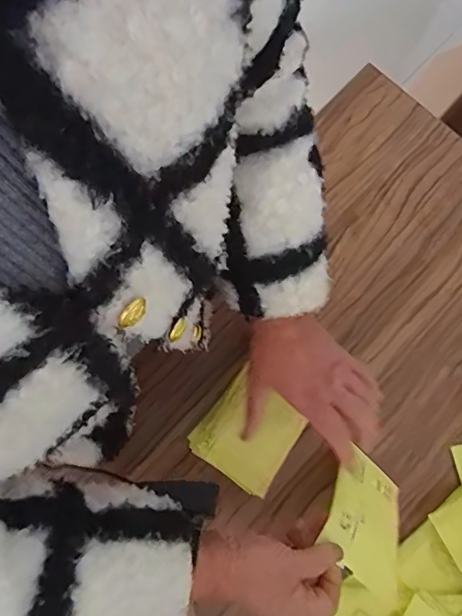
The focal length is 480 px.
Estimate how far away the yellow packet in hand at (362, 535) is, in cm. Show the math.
Opposite edges: (353, 445), (392, 605)
Actual size ≈ 16.7 cm
Size in pixels = √((392 − 353)² + (605 − 445)²) = 165 px
Depth = focal length × actual size / size in pixels = 480 × 16.7 / 165 = 48.6 cm
